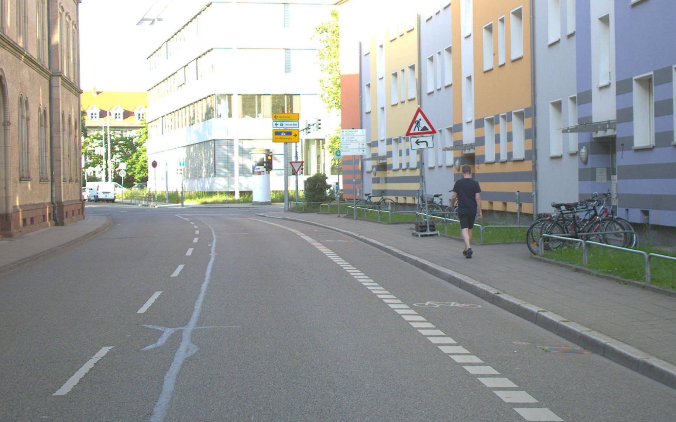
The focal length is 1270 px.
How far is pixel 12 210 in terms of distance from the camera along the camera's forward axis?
37726mm

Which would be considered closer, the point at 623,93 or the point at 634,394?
the point at 634,394

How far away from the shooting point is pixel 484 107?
40.1 m

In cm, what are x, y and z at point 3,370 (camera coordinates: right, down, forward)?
(-294, 140, 1113)

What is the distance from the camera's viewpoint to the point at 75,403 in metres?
9.24

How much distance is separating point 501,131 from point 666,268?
21466 millimetres

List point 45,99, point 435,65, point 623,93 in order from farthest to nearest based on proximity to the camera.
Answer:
point 435,65 > point 45,99 > point 623,93

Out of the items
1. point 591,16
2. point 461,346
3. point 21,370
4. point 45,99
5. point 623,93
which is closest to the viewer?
point 21,370

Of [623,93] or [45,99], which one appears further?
[45,99]

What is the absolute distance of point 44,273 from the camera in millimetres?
23231

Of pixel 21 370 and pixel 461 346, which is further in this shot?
pixel 461 346

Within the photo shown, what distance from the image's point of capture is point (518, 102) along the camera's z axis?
3587 centimetres

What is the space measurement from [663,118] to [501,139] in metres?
14.5

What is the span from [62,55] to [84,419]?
42.4 meters

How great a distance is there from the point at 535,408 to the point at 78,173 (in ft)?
148

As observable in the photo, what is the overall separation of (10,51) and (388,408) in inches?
1180

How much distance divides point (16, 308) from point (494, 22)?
2457 centimetres

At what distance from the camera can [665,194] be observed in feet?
76.0

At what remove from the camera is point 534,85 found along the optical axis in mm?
34131

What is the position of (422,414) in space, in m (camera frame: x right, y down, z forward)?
(0.58, 1.39, 8.76)

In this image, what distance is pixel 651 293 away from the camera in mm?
16107

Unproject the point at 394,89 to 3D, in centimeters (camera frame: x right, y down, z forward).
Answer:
(252, -540, 5662)

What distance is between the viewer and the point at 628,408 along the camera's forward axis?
9.10m
